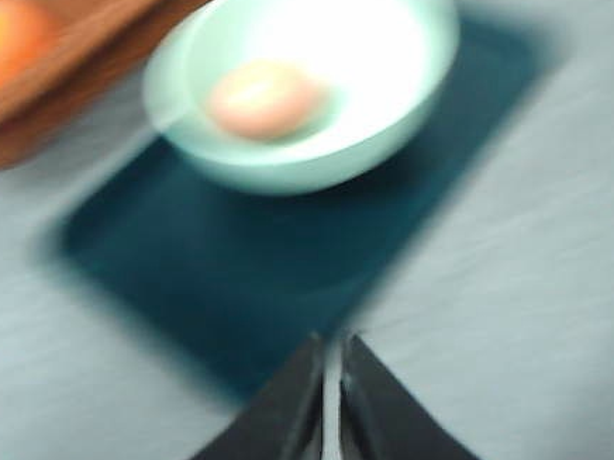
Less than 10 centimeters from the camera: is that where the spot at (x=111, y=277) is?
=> no
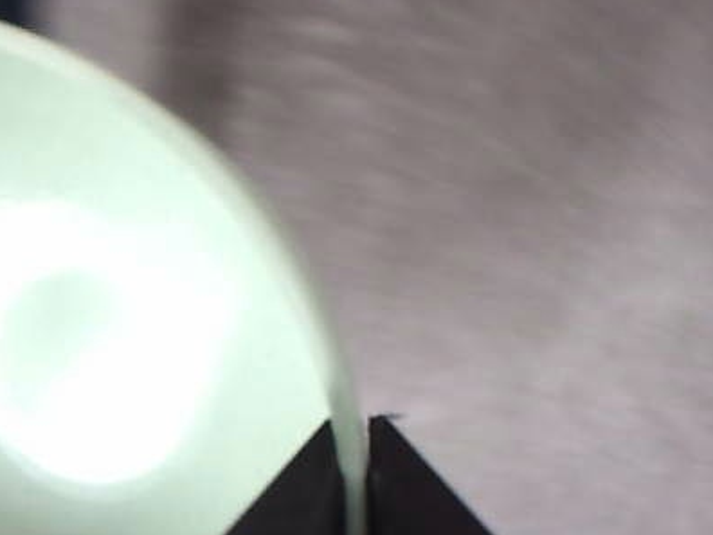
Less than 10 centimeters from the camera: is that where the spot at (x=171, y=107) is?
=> no
